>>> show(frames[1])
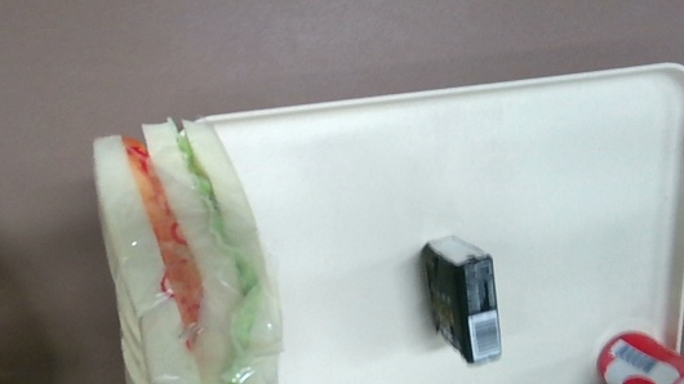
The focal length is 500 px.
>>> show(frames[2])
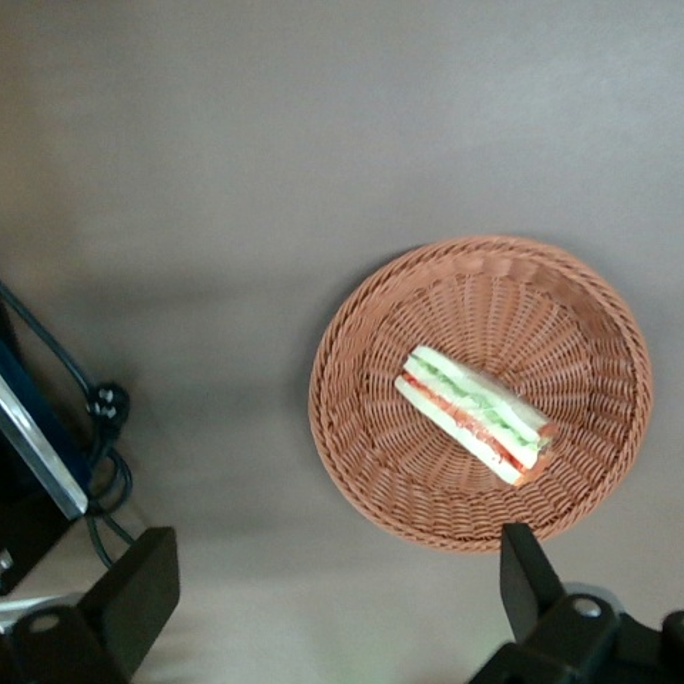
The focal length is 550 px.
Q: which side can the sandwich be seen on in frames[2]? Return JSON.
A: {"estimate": "right"}
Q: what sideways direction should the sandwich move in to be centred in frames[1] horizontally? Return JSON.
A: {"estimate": "right"}
